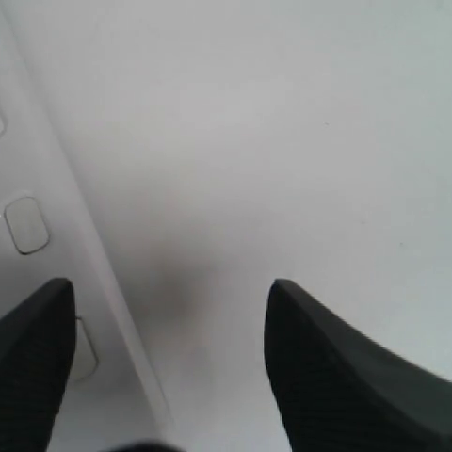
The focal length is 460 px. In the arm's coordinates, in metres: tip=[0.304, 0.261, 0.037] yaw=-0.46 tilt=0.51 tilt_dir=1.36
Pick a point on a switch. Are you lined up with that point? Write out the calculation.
Switch: pixel (24, 216)
Where the gripper would land: (183, 318)
Gap right in the picture ≈ -0.052 m
Gap up in the picture ≈ 0.035 m
Picture right, in the arm's axes = (cos(yaw), sin(yaw)) = (cos(-0.46), sin(-0.46)) = (0.896, -0.444)
Picture up, in the arm's axes = (-sin(yaw), cos(yaw)) = (0.444, 0.896)
Move = gap right · picture right + gap up · picture up = -0.052 · (0.896, -0.444) + 0.035 · (0.444, 0.896) = (-0.031, 0.054) m
New position = tip + move = (0.304, 0.261) + (-0.031, 0.054) = (0.273, 0.315) m
Distance to move = √((-0.031)² + 0.054²) = 0.062 m
Lined up (within 0.02 m)? 0.062 ≥ 0.02, so no
